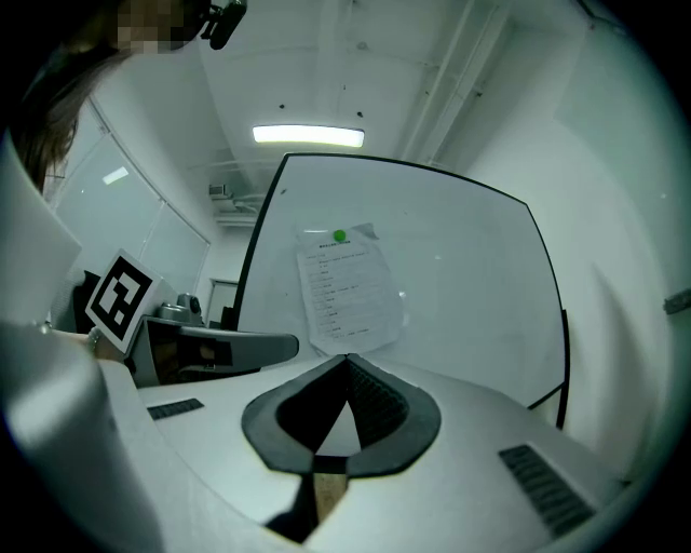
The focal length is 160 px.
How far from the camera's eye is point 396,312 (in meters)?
0.35

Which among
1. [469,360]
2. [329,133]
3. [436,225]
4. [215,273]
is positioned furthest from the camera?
[215,273]

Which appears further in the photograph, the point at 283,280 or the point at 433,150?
the point at 433,150

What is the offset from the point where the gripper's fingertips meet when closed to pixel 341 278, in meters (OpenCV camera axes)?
(-0.006, -0.046, 0.267)

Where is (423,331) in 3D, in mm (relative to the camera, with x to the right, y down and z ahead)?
(175, 128, 342)

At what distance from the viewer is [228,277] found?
8.904 feet

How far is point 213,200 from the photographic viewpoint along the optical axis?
239.9cm

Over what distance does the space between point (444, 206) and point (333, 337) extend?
52.7cm

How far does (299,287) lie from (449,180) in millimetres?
676

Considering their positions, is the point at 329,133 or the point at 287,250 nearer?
the point at 287,250

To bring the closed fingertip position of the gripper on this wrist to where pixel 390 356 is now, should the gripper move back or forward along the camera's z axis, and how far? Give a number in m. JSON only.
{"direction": "forward", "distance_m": 0.214}

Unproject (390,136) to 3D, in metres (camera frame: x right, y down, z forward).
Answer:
(0.627, -2.020, 1.915)

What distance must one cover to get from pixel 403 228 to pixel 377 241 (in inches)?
3.60

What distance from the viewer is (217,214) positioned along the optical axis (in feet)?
8.71

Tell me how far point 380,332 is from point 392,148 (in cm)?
275.9

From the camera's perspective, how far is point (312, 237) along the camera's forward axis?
16.00 inches

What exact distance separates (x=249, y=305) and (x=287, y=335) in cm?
26.1

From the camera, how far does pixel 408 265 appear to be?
1.294 ft

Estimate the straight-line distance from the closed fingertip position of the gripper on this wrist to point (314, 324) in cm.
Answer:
24.3

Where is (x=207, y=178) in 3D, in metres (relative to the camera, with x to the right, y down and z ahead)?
(-2.521, -1.745, 2.154)

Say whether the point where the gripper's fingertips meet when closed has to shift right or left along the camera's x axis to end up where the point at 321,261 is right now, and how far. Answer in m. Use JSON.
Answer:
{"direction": "left", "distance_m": 0.055}

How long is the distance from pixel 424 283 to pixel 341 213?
0.947 ft

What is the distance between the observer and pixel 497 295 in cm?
38.3

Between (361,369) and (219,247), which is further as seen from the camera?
(219,247)

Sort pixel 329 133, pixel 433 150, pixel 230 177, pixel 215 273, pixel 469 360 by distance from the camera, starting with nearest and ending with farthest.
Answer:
pixel 469 360 < pixel 329 133 < pixel 433 150 < pixel 230 177 < pixel 215 273

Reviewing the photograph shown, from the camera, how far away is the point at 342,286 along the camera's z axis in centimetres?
36.7

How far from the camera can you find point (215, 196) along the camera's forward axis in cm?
231.0
